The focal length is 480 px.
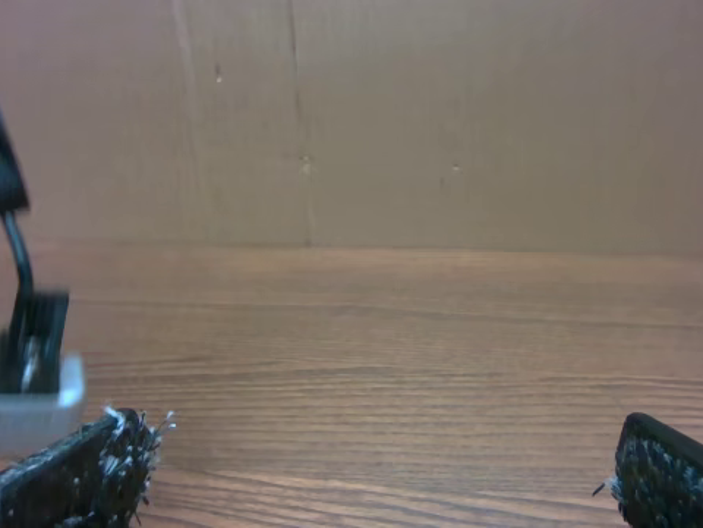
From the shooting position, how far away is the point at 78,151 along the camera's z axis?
665mm

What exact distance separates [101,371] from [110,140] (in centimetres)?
35.2

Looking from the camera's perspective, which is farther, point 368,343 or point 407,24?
point 407,24

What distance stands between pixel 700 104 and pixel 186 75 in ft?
1.976

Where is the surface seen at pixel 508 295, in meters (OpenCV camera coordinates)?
(0.171, 0.034, 0.505)

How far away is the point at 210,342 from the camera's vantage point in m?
0.462

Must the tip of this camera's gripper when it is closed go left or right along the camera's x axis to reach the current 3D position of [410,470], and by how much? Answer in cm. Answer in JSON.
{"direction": "right", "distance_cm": 3.2}

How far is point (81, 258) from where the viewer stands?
2.177ft

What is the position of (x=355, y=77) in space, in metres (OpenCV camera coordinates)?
(0.005, -0.220, 0.560)

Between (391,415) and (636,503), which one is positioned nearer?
(636,503)

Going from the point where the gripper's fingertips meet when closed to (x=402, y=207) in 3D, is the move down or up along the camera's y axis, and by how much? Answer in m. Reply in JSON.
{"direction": "up", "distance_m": 0.108}

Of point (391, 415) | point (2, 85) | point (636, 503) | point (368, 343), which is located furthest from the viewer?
point (2, 85)

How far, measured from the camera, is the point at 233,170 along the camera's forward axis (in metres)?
0.636

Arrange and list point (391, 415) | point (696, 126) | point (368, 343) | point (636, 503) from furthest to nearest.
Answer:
point (696, 126)
point (368, 343)
point (391, 415)
point (636, 503)

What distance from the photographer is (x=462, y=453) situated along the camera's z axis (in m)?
0.318

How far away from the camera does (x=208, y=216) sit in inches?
26.39

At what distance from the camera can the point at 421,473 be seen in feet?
1.007

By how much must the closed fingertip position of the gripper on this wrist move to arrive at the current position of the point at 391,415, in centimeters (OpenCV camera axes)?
(2.3, 7.9, 26.1)

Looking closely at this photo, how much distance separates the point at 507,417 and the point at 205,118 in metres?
0.501

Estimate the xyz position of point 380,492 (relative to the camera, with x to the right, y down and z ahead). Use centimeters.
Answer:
(1.8, 14.3, 29.7)

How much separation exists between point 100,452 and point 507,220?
575 mm

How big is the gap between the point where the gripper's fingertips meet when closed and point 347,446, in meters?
0.256

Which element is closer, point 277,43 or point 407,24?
point 407,24

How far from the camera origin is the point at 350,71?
558 mm

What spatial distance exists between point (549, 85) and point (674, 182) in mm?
193

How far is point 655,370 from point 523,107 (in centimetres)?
31.9

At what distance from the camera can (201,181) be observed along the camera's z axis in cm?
65.1
